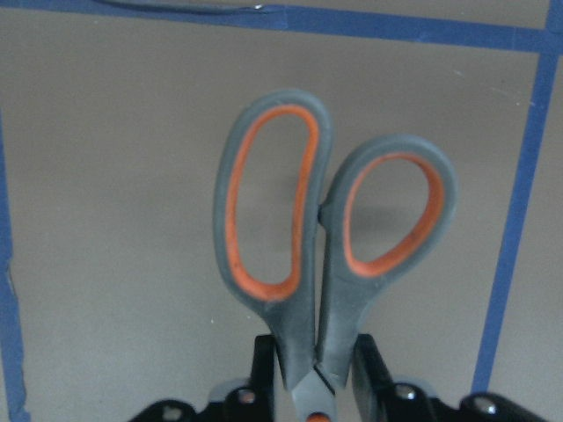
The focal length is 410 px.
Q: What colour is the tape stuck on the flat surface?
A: The tape is blue.
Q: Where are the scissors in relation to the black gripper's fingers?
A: The scissors are between the black gripper's two fingers.
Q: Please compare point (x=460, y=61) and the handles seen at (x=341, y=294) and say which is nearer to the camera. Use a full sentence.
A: When point (x=460, y=61) and the handles seen at (x=341, y=294) are compared by distance to the camera, the closer is the handles seen at (x=341, y=294).
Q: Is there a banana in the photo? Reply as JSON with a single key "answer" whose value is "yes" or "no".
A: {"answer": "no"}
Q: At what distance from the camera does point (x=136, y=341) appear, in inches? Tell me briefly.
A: The distance from the camera to point (x=136, y=341) is 7.7 inches.
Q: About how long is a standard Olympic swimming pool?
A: A standard Olympic swimming pool is 50 metres long.
